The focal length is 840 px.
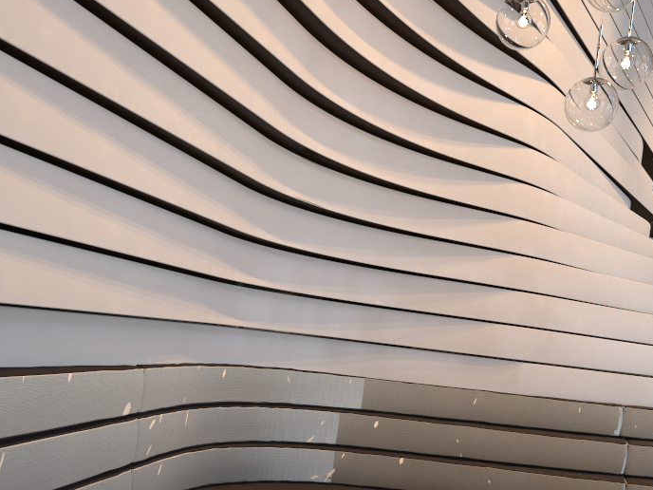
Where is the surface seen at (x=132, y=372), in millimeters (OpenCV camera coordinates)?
(-659, 433, 2830)

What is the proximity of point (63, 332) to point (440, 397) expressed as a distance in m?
2.21

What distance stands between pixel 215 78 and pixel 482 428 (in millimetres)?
2325

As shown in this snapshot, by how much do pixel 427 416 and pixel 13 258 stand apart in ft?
8.53

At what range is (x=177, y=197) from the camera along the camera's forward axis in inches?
105

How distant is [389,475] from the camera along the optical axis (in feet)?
13.0

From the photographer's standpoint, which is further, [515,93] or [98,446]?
[515,93]

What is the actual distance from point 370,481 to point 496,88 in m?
1.97

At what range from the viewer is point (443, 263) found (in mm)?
4111

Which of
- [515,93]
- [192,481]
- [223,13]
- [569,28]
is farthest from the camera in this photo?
[569,28]

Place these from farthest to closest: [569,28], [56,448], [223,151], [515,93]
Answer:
[569,28] > [515,93] > [223,151] > [56,448]

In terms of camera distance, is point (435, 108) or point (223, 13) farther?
point (435, 108)

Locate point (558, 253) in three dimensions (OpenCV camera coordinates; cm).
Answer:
(124, 4, 446)

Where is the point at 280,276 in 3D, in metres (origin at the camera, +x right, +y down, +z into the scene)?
(-0.20, 0.14, 3.66)

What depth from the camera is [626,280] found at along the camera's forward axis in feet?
15.6

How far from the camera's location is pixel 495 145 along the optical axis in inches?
163

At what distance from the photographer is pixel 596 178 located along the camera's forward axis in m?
5.27

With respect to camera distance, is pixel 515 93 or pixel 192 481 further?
pixel 515 93

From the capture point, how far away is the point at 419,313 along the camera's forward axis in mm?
4145

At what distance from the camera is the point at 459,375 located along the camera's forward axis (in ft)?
13.8

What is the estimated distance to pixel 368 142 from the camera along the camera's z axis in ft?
12.1

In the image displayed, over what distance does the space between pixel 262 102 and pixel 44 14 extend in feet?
3.57

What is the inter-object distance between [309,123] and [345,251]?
0.73 m
